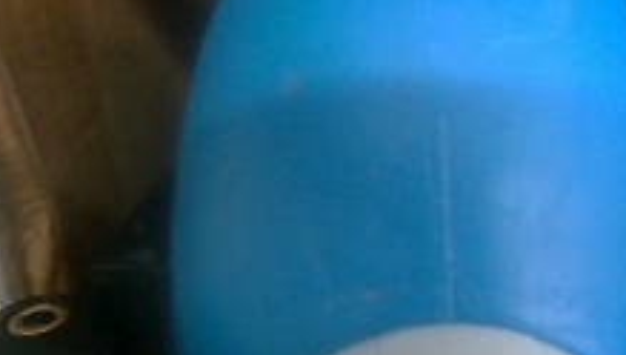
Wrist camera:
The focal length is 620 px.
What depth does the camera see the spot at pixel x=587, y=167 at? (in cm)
Relative to the camera, the spot at pixel x=587, y=167 sits at a depth of 6.6 centimeters.
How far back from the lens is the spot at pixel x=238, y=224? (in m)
The spot at pixel x=238, y=224 has a depth from the camera of 0.070 meters.
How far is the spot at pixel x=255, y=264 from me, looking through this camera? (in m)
The z-distance from the camera to the spot at pixel x=255, y=264 is 0.069 meters.
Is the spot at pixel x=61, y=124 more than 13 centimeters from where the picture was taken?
no
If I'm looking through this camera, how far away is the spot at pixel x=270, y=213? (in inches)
From the viewpoint of this photo, the spot at pixel x=270, y=213 is 2.7 inches away.
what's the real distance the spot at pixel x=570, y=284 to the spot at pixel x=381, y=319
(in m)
The distance of the spot at pixel x=570, y=284 from the spot at pixel x=381, y=319 is about 0.020 meters.
